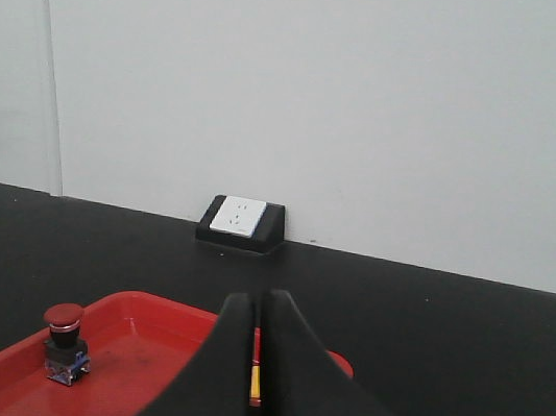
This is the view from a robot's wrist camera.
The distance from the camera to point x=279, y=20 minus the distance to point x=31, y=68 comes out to -0.248m.
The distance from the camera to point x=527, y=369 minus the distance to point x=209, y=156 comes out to -0.394m.
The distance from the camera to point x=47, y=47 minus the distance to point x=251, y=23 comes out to 0.192m.
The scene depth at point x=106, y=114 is 1.087m.
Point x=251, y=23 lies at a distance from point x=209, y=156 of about 0.264m.
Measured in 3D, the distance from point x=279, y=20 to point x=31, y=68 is 0.604m.
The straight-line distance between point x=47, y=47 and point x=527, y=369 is 1.065m.
